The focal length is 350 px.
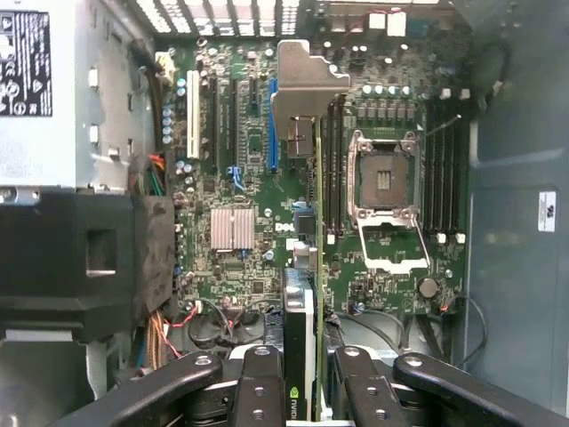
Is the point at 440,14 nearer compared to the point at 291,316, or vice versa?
the point at 291,316

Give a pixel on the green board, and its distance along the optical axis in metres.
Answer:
(239, 179), 0.365 metres

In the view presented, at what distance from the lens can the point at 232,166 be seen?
353mm

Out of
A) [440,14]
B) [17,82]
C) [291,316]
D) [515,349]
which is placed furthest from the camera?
[440,14]

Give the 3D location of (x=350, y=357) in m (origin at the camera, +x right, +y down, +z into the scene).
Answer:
(0.020, 0.042, 0.104)

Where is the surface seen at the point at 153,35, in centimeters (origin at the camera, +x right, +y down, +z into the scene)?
(-13.0, -18.2, 34.7)

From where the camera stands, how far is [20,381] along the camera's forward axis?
25.4 centimetres

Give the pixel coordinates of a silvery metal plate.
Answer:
[307, 79]

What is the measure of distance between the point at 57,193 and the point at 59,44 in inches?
3.66

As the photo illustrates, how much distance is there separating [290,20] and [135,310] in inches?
11.13

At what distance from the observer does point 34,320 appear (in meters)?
0.229

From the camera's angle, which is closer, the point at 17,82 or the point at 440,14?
the point at 17,82

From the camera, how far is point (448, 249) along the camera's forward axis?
0.374 meters

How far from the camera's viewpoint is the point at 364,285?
373 millimetres

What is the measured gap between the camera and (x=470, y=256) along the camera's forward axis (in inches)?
14.43

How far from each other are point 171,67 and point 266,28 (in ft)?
0.332

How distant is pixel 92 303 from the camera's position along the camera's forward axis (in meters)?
0.230

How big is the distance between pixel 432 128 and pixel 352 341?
244 millimetres

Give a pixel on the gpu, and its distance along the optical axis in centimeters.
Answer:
(303, 311), 12.3 centimeters

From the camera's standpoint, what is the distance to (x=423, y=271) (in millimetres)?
375
